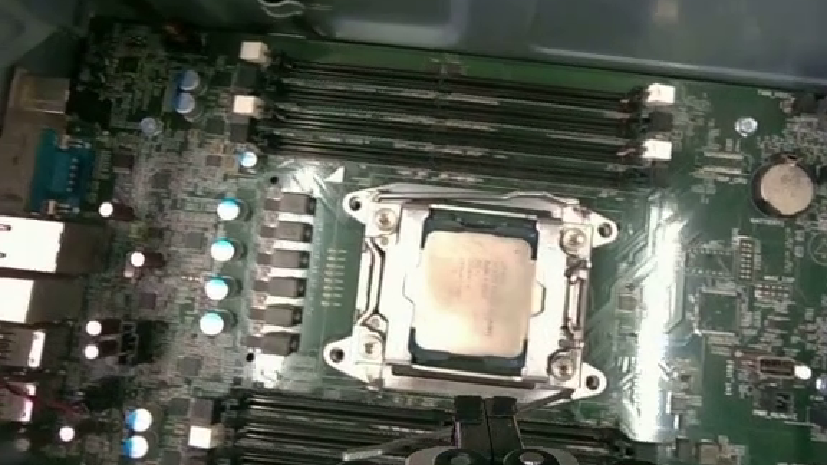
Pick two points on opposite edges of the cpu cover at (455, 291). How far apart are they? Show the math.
True size ≈ 8.3 cm
Edges: (358, 283), (586, 302)
Apparent size = √((586 − 358)² + (302 − 283)²) = 229 px
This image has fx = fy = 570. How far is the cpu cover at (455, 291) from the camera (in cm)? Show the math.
Depth = focal length × true size / apparent size = 570 × 8.3 / 229 = 20.7 cm
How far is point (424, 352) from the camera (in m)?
0.205
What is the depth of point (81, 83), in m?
0.214
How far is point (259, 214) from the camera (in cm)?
21.3
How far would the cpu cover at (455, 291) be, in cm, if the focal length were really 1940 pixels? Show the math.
Depth = focal length × true size / apparent size = 1940 × 8.3 / 229 = 70.3 cm
